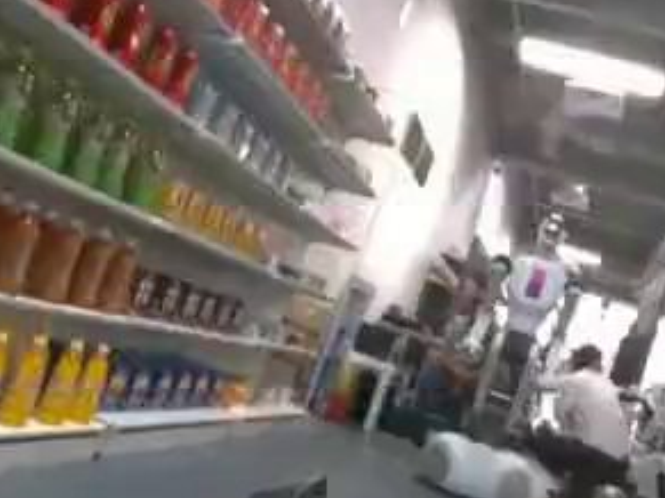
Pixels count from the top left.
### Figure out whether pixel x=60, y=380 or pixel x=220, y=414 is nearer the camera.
Pretty sure it's pixel x=60, y=380.

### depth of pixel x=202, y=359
Depth: 11.1 ft.

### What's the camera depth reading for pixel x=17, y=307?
I'd estimate 6.8 ft.

